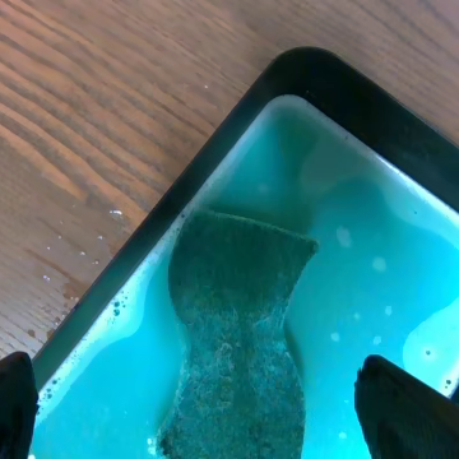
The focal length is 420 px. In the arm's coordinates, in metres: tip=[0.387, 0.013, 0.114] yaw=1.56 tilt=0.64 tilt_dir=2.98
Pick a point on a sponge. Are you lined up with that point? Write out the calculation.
Sponge: at (240, 259)
Spot straight below the gripper: (169, 338)
Error right in the image: about 0.031 m
Error up in the image: about 0.037 m
Image right, in the arm's axes = (cos(yaw), sin(yaw)) = (cos(1.56), sin(1.56)) = (0.011, 1.000)
Image up, in the arm's axes = (-sin(yaw), cos(yaw)) = (-1.000, 0.011)
Move = error right * image right + error up * image up = 0.031 * (0.011, 1.000) + 0.037 * (-1.000, 0.011) = (-0.037, 0.031) m
Goal = tip + move = (0.387, 0.013) + (-0.037, 0.031) = (0.350, 0.044) m
Length of the move = sqrt((-0.037)^2 + 0.031^2) = 0.048 m
Lined up (within 0.02 m)? 0.048 >= 0.02, so no
